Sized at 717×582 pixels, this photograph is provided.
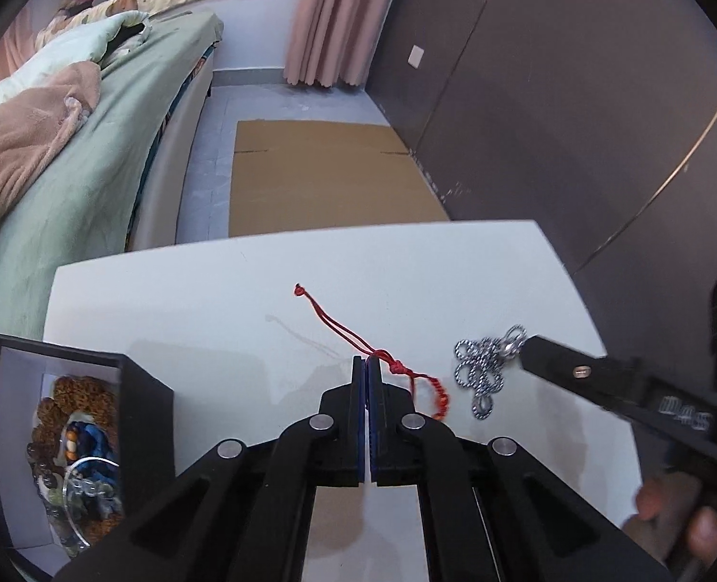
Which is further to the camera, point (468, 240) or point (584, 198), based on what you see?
point (584, 198)

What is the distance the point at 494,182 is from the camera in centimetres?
73.6

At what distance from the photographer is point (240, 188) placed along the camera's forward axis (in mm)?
808

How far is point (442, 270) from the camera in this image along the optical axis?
0.209m

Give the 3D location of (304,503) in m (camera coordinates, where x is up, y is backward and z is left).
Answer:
(-0.047, -0.051, 0.012)

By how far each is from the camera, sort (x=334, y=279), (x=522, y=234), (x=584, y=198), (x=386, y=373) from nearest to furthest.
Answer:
1. (x=386, y=373)
2. (x=334, y=279)
3. (x=522, y=234)
4. (x=584, y=198)

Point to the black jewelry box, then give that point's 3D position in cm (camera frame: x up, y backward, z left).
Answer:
[136,405], at (-4.2, -8.0, 8.2)

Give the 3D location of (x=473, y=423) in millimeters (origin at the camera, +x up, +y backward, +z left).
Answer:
(-81, -156, -70)

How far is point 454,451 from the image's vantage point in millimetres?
65

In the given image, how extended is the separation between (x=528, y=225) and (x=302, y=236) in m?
0.233

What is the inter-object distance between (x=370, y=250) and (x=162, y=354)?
0.148 meters

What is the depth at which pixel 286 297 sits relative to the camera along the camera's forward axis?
0.169 meters

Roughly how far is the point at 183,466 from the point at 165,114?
2.026 ft

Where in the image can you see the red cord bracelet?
[400, 368]

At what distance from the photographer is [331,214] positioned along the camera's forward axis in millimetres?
833

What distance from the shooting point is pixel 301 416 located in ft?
0.452

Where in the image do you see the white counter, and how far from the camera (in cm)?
(194,309), 15.0 cm

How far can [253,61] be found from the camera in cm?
110.6

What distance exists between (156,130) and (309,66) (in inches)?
42.56

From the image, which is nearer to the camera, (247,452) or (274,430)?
(247,452)
